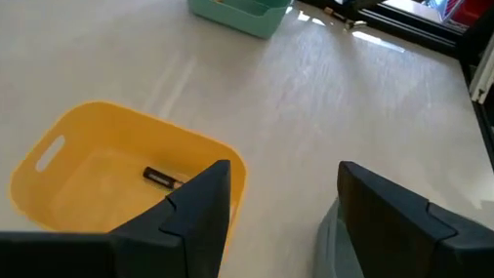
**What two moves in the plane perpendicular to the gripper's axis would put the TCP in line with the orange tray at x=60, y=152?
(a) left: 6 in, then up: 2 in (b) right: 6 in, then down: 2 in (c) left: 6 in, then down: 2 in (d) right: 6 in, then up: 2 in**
c

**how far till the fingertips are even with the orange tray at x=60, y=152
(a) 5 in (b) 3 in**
a

